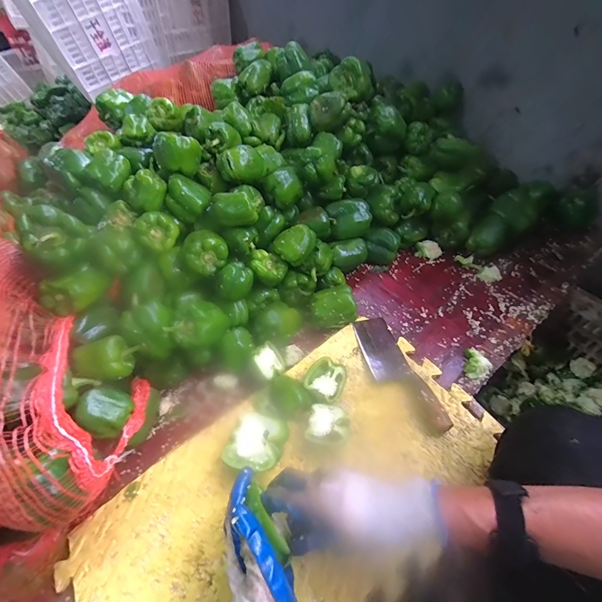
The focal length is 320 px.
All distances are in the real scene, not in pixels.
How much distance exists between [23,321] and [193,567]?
390mm

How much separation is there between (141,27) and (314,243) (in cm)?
109.3

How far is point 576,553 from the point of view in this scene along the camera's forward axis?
0.256m

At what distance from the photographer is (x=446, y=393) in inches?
19.56

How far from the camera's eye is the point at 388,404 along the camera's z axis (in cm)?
49.0

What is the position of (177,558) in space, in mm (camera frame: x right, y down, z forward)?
(-156, 325, 398)

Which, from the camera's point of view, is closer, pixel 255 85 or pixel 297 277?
pixel 297 277

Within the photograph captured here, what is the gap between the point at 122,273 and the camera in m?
0.514

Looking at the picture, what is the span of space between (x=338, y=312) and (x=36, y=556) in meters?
0.524

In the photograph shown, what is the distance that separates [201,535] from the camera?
0.412 meters

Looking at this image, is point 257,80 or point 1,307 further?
point 257,80

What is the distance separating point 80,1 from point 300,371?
1271 mm

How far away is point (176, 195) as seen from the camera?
0.560 meters

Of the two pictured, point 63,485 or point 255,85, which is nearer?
point 63,485

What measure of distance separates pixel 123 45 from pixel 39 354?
116.9cm

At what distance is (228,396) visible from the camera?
1.740ft

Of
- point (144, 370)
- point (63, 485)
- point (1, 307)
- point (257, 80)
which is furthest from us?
point (257, 80)

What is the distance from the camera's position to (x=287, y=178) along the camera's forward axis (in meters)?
0.610

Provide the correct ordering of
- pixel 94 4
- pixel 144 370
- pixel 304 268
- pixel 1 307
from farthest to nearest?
pixel 94 4 → pixel 304 268 → pixel 144 370 → pixel 1 307

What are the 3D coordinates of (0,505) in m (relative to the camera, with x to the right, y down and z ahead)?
(-0.286, 0.195, 0.300)

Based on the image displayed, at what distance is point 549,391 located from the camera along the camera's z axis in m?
0.653

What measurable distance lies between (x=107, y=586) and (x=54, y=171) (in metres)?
0.660

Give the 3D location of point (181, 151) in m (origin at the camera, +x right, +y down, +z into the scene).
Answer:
(-0.205, -0.257, 0.542)
